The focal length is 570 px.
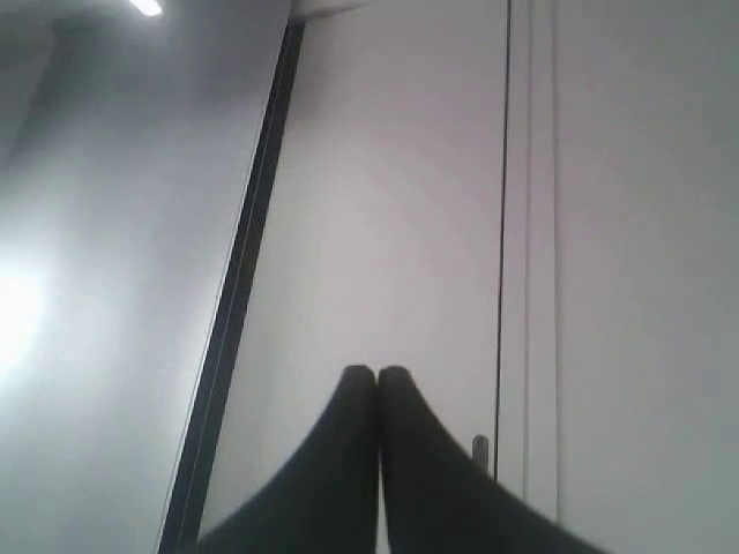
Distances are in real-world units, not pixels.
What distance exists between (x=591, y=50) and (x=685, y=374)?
58.4 centimetres

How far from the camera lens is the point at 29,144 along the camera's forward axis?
5.623 ft

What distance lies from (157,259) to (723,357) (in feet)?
3.664

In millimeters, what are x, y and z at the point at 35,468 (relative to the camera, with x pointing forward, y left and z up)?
(1407, 816, -530)

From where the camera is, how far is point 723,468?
0.751 meters

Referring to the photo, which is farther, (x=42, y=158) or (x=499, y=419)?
(x=42, y=158)

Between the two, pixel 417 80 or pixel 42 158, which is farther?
pixel 42 158

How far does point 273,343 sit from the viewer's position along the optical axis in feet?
3.768

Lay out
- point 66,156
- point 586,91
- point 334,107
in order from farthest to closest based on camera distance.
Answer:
point 66,156
point 334,107
point 586,91

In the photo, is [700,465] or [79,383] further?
[79,383]

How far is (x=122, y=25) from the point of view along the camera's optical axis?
1683 millimetres

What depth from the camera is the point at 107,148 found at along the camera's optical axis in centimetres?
153.1

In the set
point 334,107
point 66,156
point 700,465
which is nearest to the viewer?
point 700,465

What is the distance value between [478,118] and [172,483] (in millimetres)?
941

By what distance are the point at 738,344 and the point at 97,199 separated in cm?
141.7

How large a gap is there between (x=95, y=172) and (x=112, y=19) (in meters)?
0.532

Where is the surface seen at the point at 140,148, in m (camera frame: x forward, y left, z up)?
(1.468, 0.584, 0.266)

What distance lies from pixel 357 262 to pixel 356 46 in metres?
0.518

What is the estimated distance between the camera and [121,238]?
54.84 inches

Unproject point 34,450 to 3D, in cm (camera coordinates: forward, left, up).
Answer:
(141.6, 82.4, -49.0)

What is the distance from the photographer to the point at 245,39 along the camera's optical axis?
1.409 meters

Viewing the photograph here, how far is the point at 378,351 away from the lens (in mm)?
1030

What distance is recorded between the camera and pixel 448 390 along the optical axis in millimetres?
952
